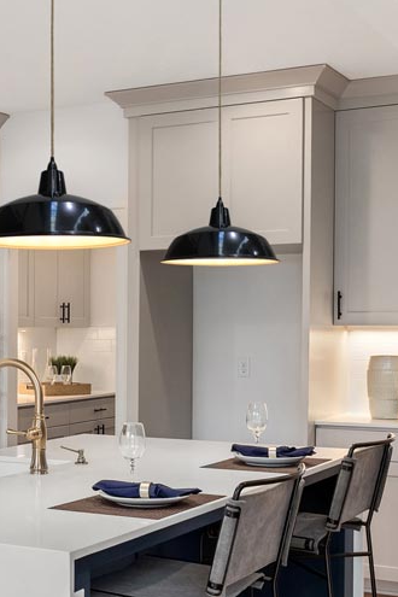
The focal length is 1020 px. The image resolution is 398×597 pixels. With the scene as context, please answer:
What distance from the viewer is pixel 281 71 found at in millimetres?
5245

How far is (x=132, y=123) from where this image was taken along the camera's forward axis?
5713mm

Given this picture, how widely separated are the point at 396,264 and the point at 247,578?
297 centimetres

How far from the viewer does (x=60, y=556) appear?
210cm

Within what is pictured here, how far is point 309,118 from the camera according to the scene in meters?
5.26

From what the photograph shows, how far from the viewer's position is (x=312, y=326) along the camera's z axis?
5.26 metres

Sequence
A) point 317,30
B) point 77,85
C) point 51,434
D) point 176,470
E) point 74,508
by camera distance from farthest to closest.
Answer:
point 51,434 > point 77,85 > point 317,30 > point 176,470 > point 74,508

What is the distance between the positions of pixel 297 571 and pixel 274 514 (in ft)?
4.60

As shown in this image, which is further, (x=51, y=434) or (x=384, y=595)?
(x=51, y=434)

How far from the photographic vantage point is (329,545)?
152 inches

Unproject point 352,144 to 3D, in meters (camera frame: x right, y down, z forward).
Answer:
(0.80, -0.80, 5.52)

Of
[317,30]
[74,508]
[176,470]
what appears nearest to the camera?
[74,508]

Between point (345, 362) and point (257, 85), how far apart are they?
1607 mm

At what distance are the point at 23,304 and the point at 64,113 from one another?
1.55 metres

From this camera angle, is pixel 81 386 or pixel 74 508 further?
pixel 81 386

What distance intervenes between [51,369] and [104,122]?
8.03 feet

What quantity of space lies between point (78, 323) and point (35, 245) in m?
4.36

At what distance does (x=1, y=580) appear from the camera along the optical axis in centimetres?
217

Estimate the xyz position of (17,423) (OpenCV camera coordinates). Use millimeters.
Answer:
(-1110, 766, 6160)

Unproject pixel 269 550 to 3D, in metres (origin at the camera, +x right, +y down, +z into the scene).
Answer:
(0.19, 0.67, 2.70)

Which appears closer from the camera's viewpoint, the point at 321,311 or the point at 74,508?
the point at 74,508

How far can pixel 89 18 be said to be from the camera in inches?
174

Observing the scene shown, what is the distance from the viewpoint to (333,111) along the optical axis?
555 centimetres
